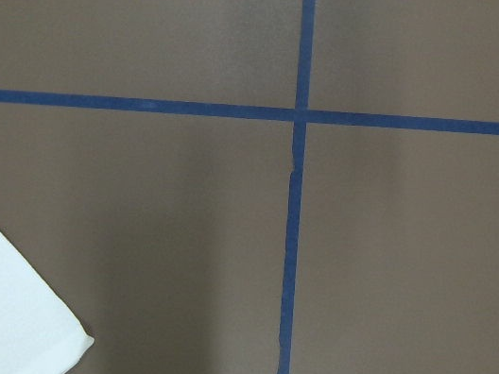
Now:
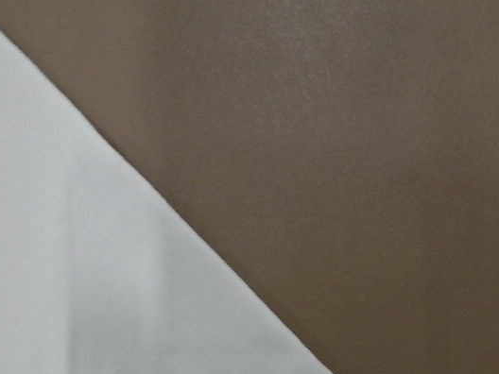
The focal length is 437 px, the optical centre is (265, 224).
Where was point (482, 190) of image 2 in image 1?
[133, 224]
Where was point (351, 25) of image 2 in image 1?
[80, 148]
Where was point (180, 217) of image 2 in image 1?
[0, 230]
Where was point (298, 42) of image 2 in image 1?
[56, 155]
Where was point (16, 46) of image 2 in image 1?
out of view
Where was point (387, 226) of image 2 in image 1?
[91, 238]
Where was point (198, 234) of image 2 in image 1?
[8, 238]
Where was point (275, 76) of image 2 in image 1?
[45, 169]
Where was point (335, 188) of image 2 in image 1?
[69, 220]
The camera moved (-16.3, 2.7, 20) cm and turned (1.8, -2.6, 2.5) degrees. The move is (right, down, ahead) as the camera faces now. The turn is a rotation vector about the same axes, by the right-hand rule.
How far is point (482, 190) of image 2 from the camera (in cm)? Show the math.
In image 1: (133, 224)
Lens distortion: small
Corrected for the turn = (133, 224) rotated by (-1.8, 2.6, -2.5) degrees = (155, 243)
Parallax in x = 155 − 482 = -327 px
Pixels from centre = 155 − 265 = -110 px
Depth = (focal length × move right − pixels from centre × move ahead) / parallax = (437 × (-16.3) − (-110) × 20) / (-327) = (-7123.1 − (-2200)) / (-327) = -4923.1 / (-327) = 15.1 cm
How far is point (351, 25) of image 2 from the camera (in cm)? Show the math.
In image 1: (80, 148)
Lens distortion: small
Corrected for the turn = (80, 148) rotated by (-1.8, 2.6, -2.5) degrees = (101, 171)
Parallax in x = 101 − 351 = -250 px
Pixels from centre = 101 − 265 = -164 px
Depth = (focal length × move right − pixels from centre × move ahead) / parallax = (437 × (-16.3) − (-164) × 20) / (-250) = (-7123.1 − (-3280)) / (-250) = -3843.1 / (-250) = 15.4 cm
